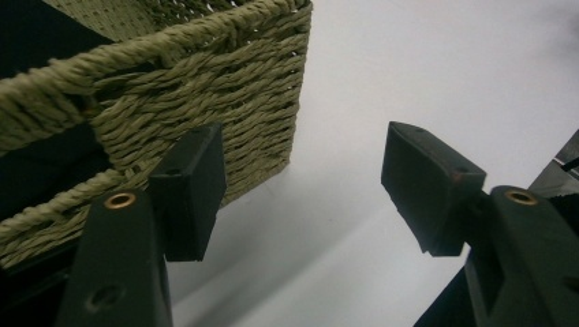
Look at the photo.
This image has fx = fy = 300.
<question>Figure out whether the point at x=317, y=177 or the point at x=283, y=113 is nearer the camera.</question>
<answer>point at x=283, y=113</answer>
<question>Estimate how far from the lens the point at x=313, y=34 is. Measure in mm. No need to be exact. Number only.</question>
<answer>290</answer>
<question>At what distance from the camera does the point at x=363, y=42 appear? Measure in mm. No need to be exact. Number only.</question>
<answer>292</answer>
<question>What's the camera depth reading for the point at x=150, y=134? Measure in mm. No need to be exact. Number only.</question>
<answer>107</answer>
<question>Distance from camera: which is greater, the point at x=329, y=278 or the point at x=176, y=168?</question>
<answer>point at x=329, y=278</answer>
